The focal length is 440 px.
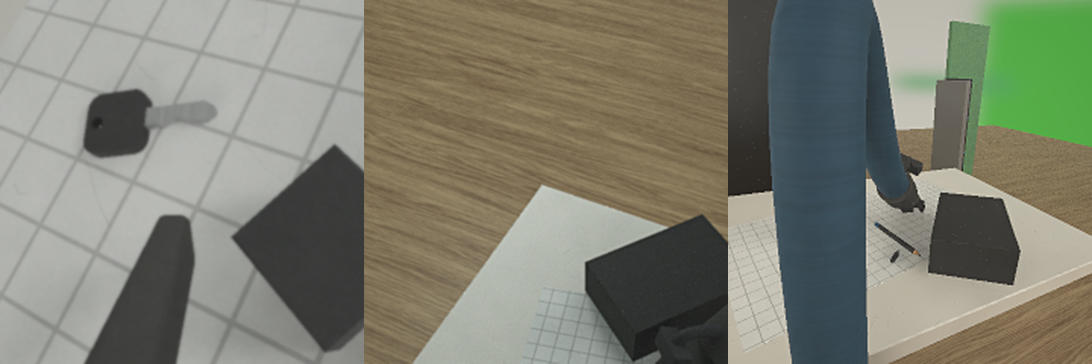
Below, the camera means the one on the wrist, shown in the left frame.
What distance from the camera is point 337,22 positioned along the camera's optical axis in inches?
4.78

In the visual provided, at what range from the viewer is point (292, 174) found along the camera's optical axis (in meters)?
0.112

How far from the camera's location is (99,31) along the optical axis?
16.1 centimetres

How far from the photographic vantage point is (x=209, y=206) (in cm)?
11.9

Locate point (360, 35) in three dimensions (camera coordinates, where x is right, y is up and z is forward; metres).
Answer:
(0.050, 0.041, 0.117)

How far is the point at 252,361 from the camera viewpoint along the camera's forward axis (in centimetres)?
10.1

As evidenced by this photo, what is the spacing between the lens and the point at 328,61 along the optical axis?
4.66 inches

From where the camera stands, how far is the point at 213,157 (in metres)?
0.124

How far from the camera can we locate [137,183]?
0.434ft

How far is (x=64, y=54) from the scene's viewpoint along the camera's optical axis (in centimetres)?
16.4
